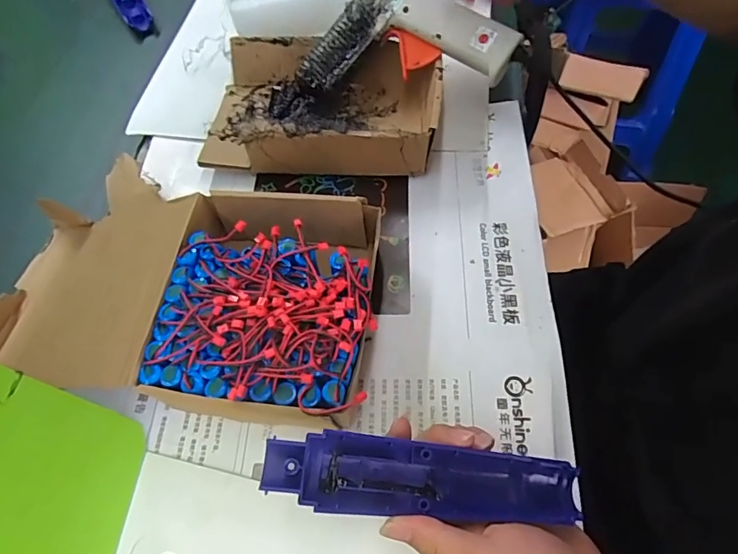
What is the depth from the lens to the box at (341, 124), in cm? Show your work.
Opposite edges: (221, 103), (441, 107)
Physical size parallel to the image plane ≈ 21.2 cm
Size in the image = √((441 - 221)² + (107 - 103)²) = 220 px
Focal length ≈ 480 px
Distance = focal length × physical size / size in the image = 480 × 21.2 / 220 = 46.3 cm
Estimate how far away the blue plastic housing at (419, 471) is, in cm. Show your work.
Opposite edges: (262, 468), (578, 509)
Physical size parallel to the image plane ≈ 17.4 cm
Size in the image = √((578 - 262)² + (509 - 468)²) = 319 px
Distance = focal length × physical size / size in the image = 480 × 17.4 / 319 = 26.2 cm
